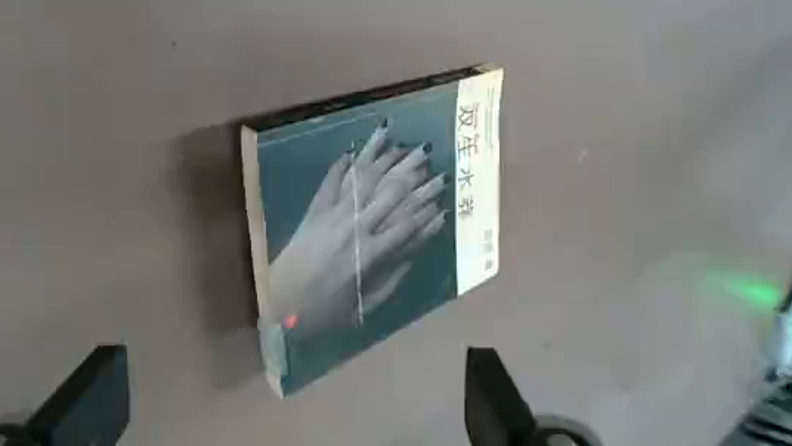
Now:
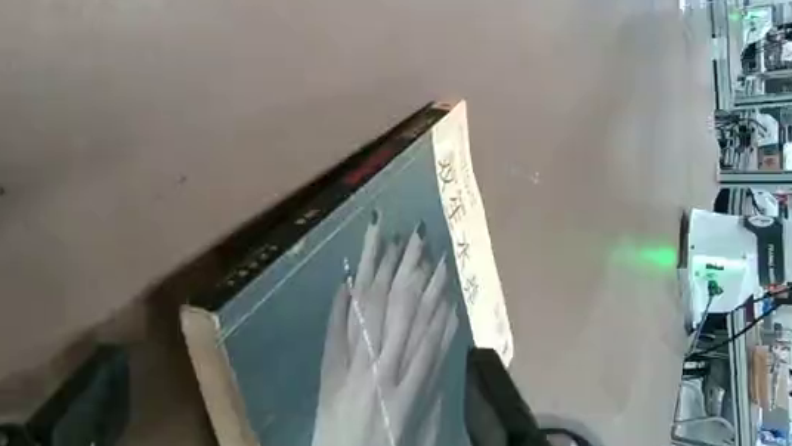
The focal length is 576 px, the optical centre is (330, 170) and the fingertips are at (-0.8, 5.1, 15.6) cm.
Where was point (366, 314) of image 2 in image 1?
[360, 180]
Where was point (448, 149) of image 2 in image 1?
[473, 101]
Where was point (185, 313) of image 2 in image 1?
[243, 131]
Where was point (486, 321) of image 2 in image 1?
[474, 237]
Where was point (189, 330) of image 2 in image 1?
[242, 140]
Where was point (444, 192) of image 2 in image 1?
[459, 130]
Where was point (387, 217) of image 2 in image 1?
[397, 128]
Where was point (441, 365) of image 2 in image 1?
[417, 246]
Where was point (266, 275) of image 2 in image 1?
[293, 126]
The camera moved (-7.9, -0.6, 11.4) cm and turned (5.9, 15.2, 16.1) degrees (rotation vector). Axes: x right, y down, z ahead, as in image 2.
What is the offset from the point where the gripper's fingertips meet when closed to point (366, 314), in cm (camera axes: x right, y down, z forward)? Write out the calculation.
Same point in image 1: (360, 180)
Lens distortion: small
With the camera's turn undone = (360, 180) rotated by (-5.9, -15.2, -16.1) degrees = (217, 253)
Disparity in x = 217 - 366 = -149 px
Pixels from centre = 217 - 330 = -113 px
Depth = (focal length · move right - pixels from centre · move ahead) / disparity = (576 · (-7.9) - (-113) · 11.4) / (-149) = (-4550.4 - (-1288.2)) / (-149) = -3262.2 / (-149) = 21.9 cm
Right of the camera = (x - centre x) · depth / focal length = (366 - 330) · 21.9 / 576 = 1.4 cm
Down from the camera = (y - centre y) · depth / focal length = (314 - 170) · 21.9 / 576 = 5.5 cm
Offset = (right, down, depth) - fingertips = (1.4, 5.5, 21.9) - (-0.8, 5.1, 15.6) = (2.2, 0.4, 6.3) cm
If I closed now, would that point be between the fingertips? no
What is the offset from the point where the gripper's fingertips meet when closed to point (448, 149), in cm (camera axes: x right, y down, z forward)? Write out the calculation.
Same point in image 1: (473, 101)
Lens distortion: small
With the camera's turn undone = (473, 101) rotated by (-5.9, -15.2, -16.1) degrees = (303, 147)
Disparity in x = 303 - 448 = -145 px
Pixels from centre = 303 - 330 = -27 px
Depth = (focal length · move right - pixels from centre · move ahead) / disparity = (576 · (-7.9) - (-27) · 11.4) / (-145) = (-4550.4 - (-307.8)) / (-145) = -4242.6 / (-145) = 29.3 cm
Right of the camera = (x - centre x) · depth / focal length = (448 - 330) · 29.3 / 576 = 6.0 cm
Down from the camera = (y - centre y) · depth / focal length = (149 - 170) · 29.3 / 576 = -1.1 cm
Offset = (right, down, depth) - fingertips = (6.0, -1.1, 29.3) - (-0.8, 5.1, 15.6) = (6.8, -6.2, 13.7) cm
If I closed now, would that point be between the fingertips? no
